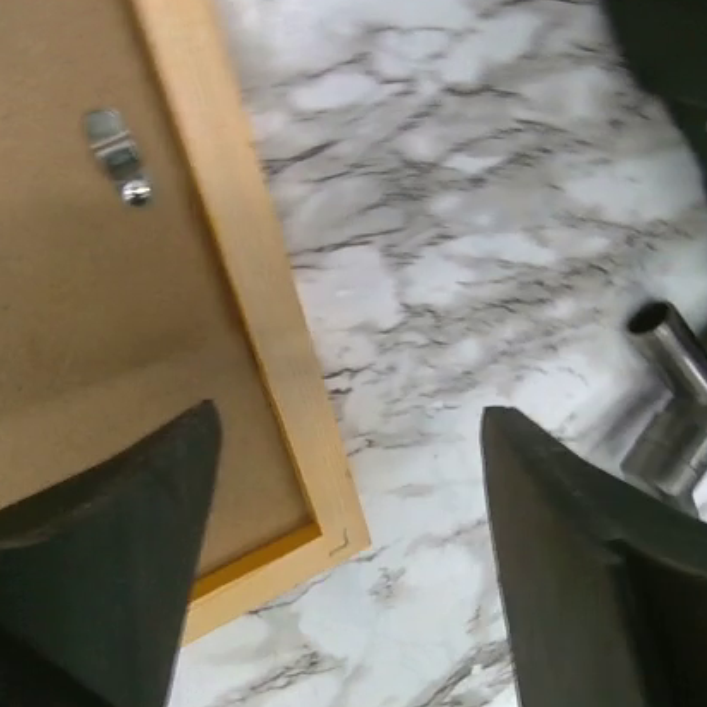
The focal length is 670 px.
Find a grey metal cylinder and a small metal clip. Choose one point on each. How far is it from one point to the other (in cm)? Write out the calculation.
Grey metal cylinder: pixel (663, 338), depth ≈ 24.3 cm
Small metal clip: pixel (114, 150), depth ≈ 14.6 cm
Offset in the image plane ≈ 16.6 cm
Depth offset = 24.3 − 14.6 = 9.7 cm
Distance = √(offset in the image plane² + depth offset²) = √(16.6² + 9.7²) = 19.2 cm
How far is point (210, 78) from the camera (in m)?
0.143
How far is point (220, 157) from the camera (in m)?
0.150
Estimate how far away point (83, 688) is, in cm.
8.2
